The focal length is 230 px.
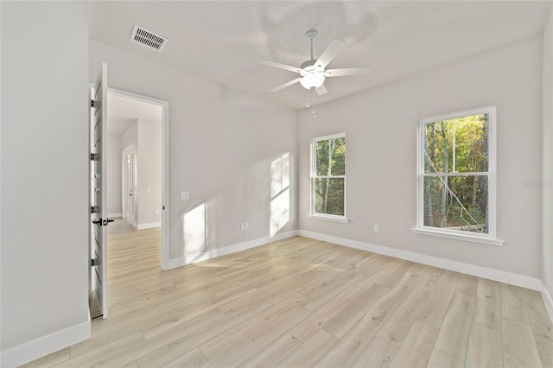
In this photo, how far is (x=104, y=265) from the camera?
80.2 inches

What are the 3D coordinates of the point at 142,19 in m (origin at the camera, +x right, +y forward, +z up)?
(-1.36, 2.37, 1.67)

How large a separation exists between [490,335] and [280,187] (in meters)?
3.75

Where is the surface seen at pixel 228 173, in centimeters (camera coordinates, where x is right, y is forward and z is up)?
(-84, 410, 19)

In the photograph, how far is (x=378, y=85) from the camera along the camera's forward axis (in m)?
4.01

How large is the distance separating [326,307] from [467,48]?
3518 mm

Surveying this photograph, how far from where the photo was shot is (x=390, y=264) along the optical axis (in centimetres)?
350

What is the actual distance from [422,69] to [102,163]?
4.22 metres

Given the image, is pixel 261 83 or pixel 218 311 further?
pixel 261 83

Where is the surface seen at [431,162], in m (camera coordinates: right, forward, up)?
(2.37, 3.56, 0.32)

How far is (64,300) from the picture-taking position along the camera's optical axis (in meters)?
1.78

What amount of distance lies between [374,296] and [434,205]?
6.22 ft

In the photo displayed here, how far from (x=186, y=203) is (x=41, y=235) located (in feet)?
6.21

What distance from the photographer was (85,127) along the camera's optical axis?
1.88 m

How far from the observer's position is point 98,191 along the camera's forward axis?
2.29 meters

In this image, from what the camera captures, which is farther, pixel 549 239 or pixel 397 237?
pixel 397 237

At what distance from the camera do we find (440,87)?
3387 millimetres

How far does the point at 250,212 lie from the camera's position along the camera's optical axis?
444cm

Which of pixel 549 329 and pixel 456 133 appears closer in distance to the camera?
pixel 549 329

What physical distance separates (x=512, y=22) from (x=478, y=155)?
1.50m

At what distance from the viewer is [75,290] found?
1.83m

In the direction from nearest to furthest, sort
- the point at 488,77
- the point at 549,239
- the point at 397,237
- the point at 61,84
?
the point at 61,84
the point at 549,239
the point at 488,77
the point at 397,237

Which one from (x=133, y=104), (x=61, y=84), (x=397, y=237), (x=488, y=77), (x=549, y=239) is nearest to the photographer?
(x=61, y=84)
